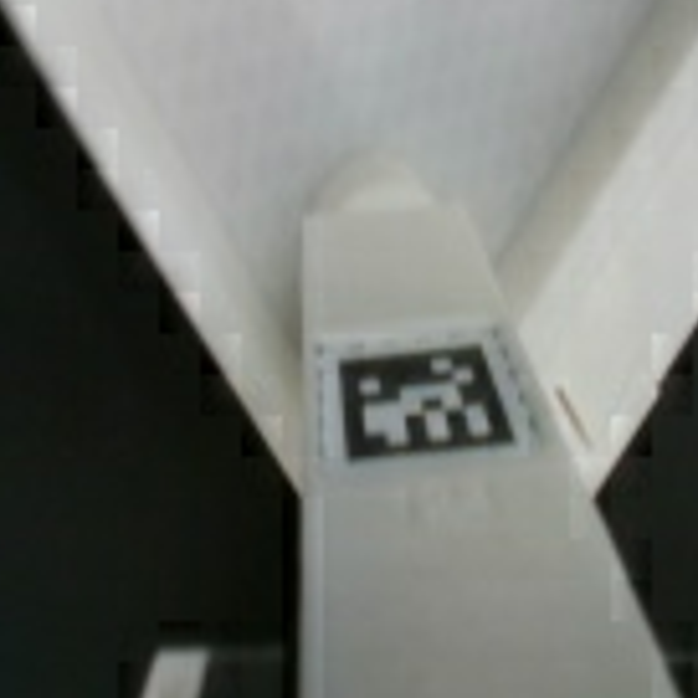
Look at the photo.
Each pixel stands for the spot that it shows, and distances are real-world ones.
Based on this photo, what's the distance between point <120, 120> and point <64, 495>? Point <120, 120> and point <64, 495> are 0.062m apart.
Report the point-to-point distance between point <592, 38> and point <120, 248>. Measured point to point, point <592, 38> and point <120, 248> are 0.108m apart.
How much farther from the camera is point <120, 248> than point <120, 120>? The extra depth of point <120, 248> over point <120, 120> is 0.031m.
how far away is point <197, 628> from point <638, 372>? The distance from point <638, 372> to point <197, 628> is 0.107m.
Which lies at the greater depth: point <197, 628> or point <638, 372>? Checking point <197, 628> against point <638, 372>, the farther from the camera turns out to be point <197, 628>.
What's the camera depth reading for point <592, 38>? Along the camera's viewing axis, point <592, 38> is 0.180m out.
